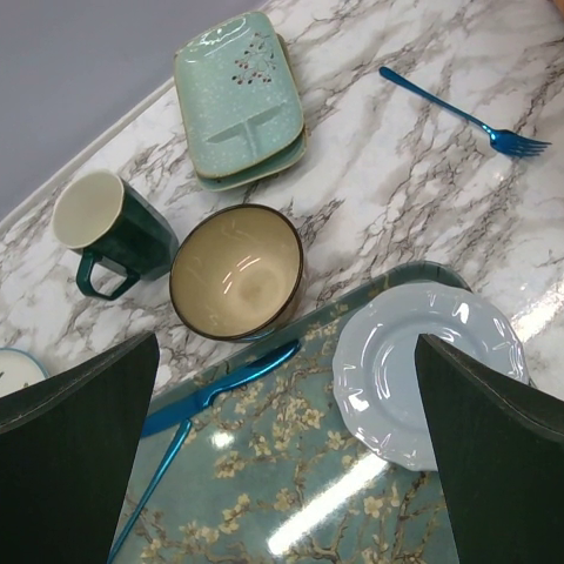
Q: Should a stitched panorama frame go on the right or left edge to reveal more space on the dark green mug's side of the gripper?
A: Left
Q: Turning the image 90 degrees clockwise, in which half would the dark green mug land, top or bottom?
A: Top
